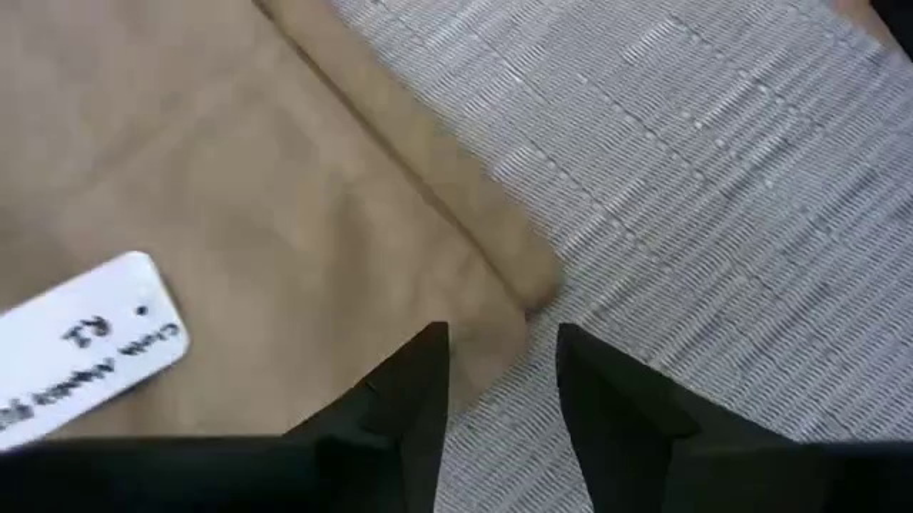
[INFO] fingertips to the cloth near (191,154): 11 centimeters
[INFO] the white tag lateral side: Left
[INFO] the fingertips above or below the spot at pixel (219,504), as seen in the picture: Above
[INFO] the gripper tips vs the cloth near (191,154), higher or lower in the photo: Lower
